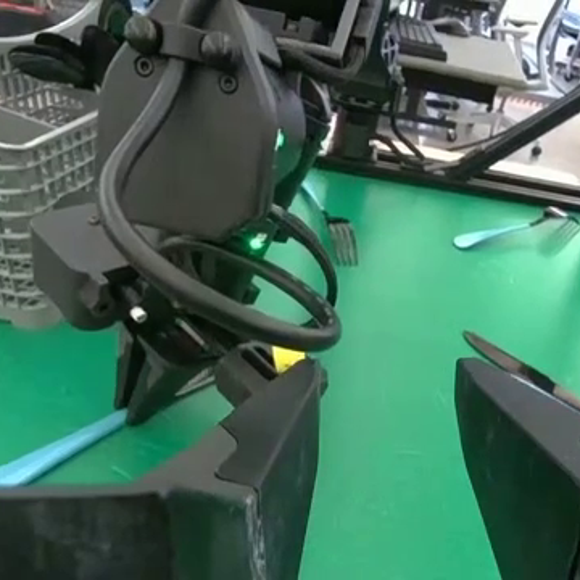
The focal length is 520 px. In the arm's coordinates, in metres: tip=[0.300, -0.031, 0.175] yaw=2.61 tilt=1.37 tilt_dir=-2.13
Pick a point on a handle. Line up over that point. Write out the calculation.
Handle: at (47, 459)
Spot straight below the gripper: below the picture
Offset right in the picture ~ -0.149 m
Offset up in the picture ~ 0.109 m
Picture right, in the arm's axes = (cos(yaw), sin(yaw)) = (cos(2.61), sin(2.61)) = (-0.862, 0.507)
Picture up, in the arm's axes = (-sin(yaw), cos(yaw)) = (-0.507, -0.862)
Move = offset right * picture right + offset up * picture up = -0.149 * (-0.862, 0.507) + 0.109 * (-0.507, -0.862) = (0.073, -0.170) m
New position = tip + move = (0.300, -0.031) + (0.073, -0.170) = (0.373, -0.201) m
Length of the move = sqrt(0.073**2 + (-0.170)**2) = 0.185 m
Lined up before the move (within 0.02 m)? 0.185 >= 0.02, so no
